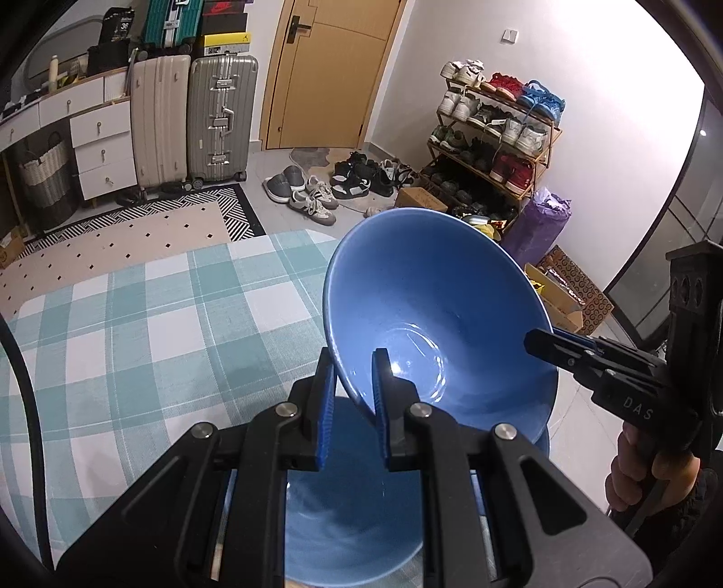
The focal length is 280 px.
Estimate how far from the lens the large blue bowl located at column 434, row 312 is.
[A] 0.51 m
[B] 0.20 m
[C] 0.32 m
B
Estimate the distance that separates the shoe rack located at column 497, row 136 and the large blue bowl located at column 434, row 312.
[A] 1.67 m
[B] 3.41 m
A
Pick the farther one: the spot at column 412, row 159 or the spot at column 551, row 148.
[A] the spot at column 412, row 159
[B] the spot at column 551, row 148
A
